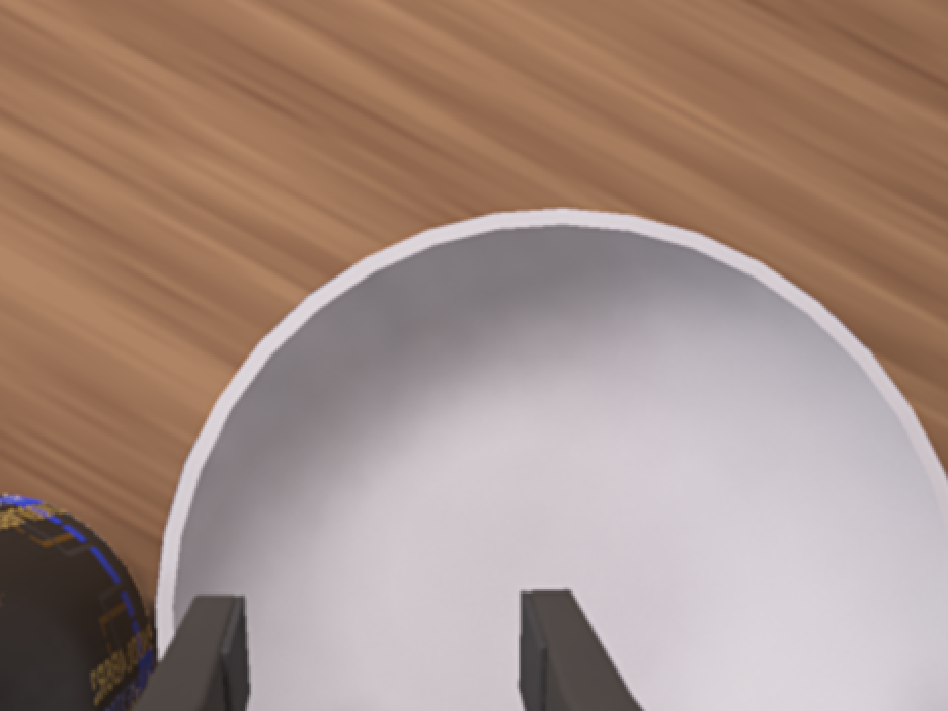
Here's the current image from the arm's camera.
Q1. In the eye-in-hand camera, how far vertically is the bowl near (600, 481) from the gripper's approach line? (in millimetres) A rough figure will do.
A1. Up by 4 mm

Q2. How big is the sideways gap from the hand to the point at (637, 584), and which way?
(a) left by 57 mm
(b) right by 57 mm
A2. (b) right by 57 mm

Q3. How far must the arm move sideways so the gripper is aligned with the bowl near (600, 481)?
(a) right by 50 mm
(b) left by 50 mm
A3. (a) right by 50 mm

Q4. Quick one: lateral offset from the jaws to the point at (355, 272)? (in millimetres) A rough figure will do.
A4. Left by 5 mm

Q5. In the end effector frame, what up/down move lines me up with the point at (219, 219)?
(a) down by 60 mm
(b) up by 60 mm
A5. (b) up by 60 mm

Q6. Does the point at (219, 219) lie on the left-hand or right-hand side of the gripper?
(a) right
(b) left
A6. (b) left

Q7. If the hand keeps moving straight where it points, how far until the fingertips are level with the bowl near (600, 481)?
(a) 59 mm
(b) 31 mm
A7. (a) 59 mm

Q8. Along the gripper's forward direction, how far do the fingertips have left to the point at (219, 219)?
(a) 82 mm
(b) 131 mm
(c) 209 mm
A8. (a) 82 mm

